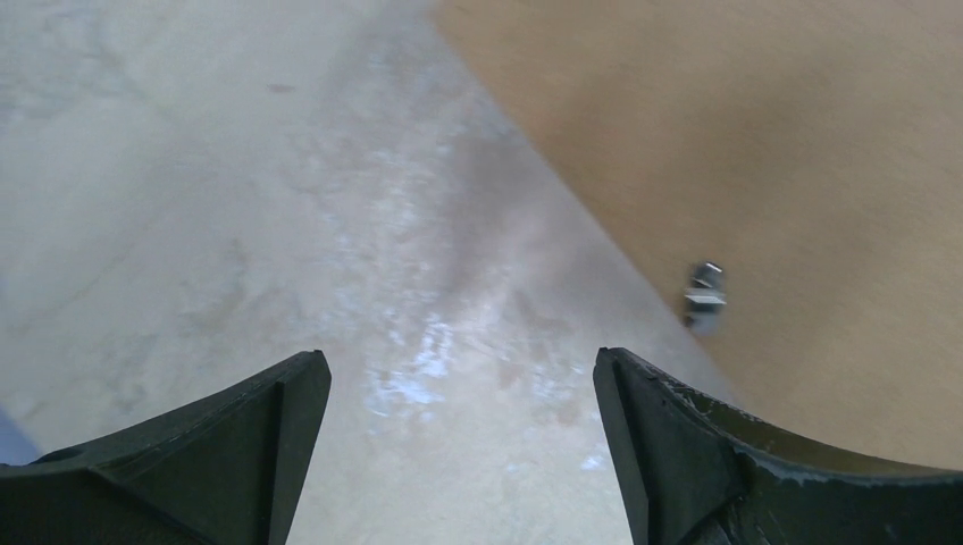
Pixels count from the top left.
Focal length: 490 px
[INFO] the small metal clip width, estimated (inches): 0.7
[INFO] estimated depth of the brown hardboard sheet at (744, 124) (inches): 8.4
[INFO] max dimension of the small metal clip (inches): 1.4
